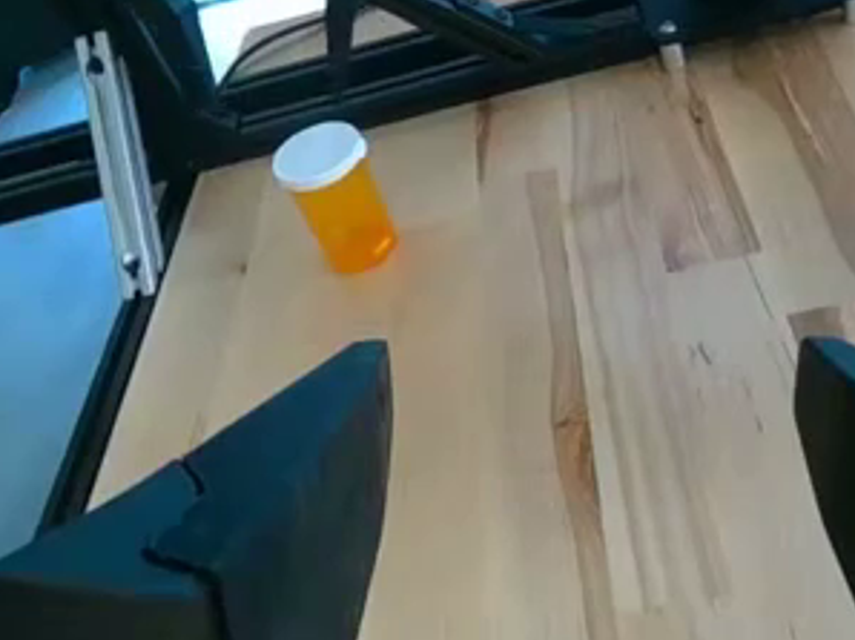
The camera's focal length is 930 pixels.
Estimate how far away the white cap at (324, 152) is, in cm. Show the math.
True span ≈ 4.5 cm
Endpoints: (276, 177), (360, 135)
Apparent span = √((360 - 276)² + (177 - 135)²) = 94 px
Distance = focal length × true span / apparent span = 930 × 4.5 / 94 = 44.5 cm
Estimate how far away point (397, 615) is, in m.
0.328
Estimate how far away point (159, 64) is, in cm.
53.8
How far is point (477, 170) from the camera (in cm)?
51.1
